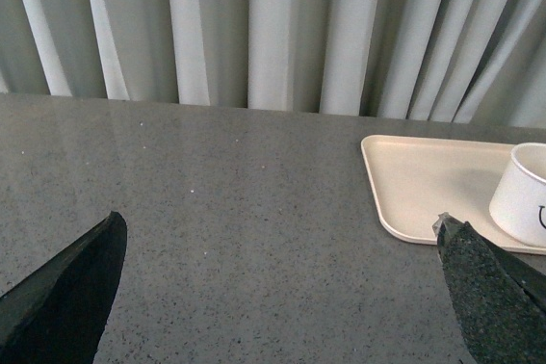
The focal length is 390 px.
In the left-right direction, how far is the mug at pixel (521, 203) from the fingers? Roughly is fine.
Something like 0.28 m to the right.
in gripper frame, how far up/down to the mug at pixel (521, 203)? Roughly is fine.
The gripper should go 0.18 m down.
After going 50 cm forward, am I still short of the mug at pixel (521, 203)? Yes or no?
No
